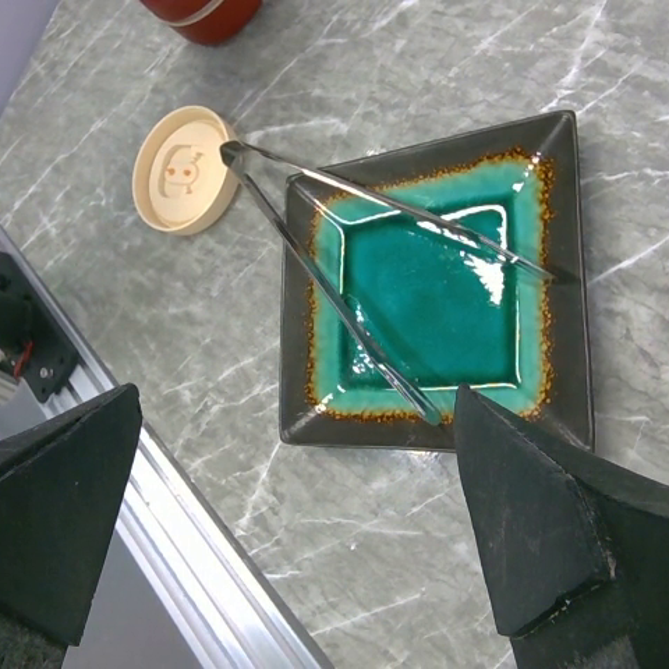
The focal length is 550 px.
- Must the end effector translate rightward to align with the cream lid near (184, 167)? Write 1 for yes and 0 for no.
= 0
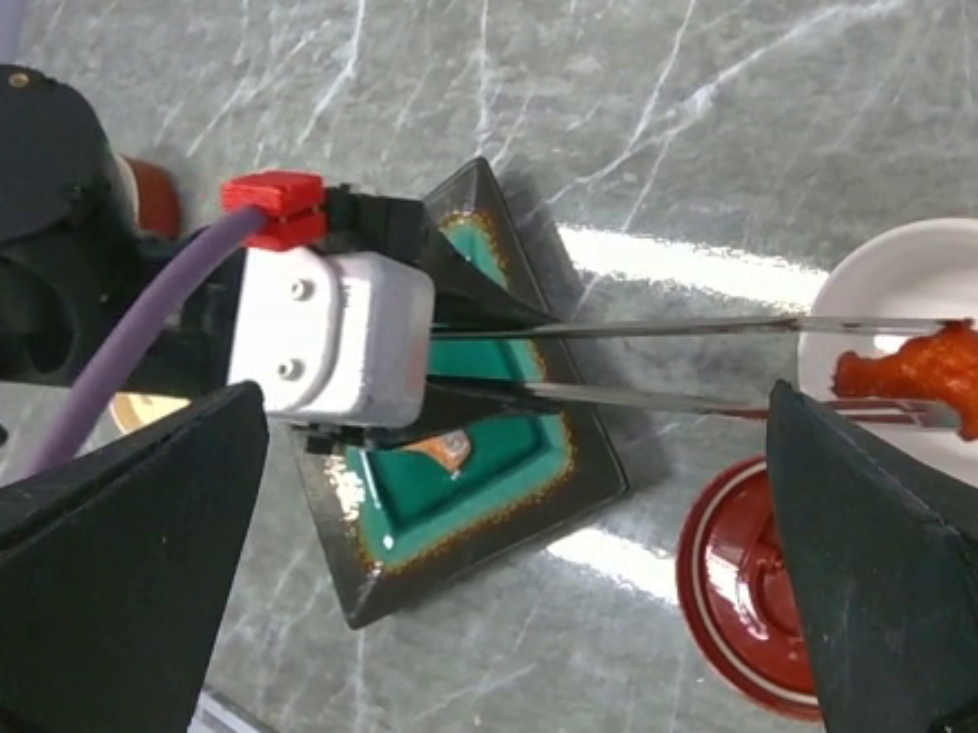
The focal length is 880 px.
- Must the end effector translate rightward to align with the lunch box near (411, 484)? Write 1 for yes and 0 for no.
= 0
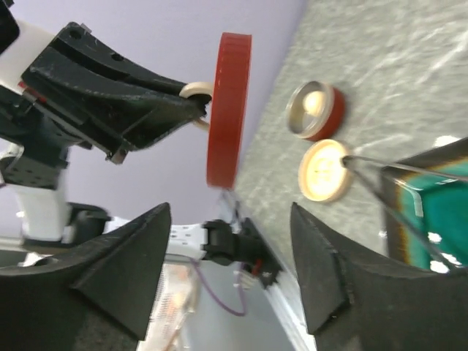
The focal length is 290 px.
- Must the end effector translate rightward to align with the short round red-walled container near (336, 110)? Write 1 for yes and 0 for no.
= 1
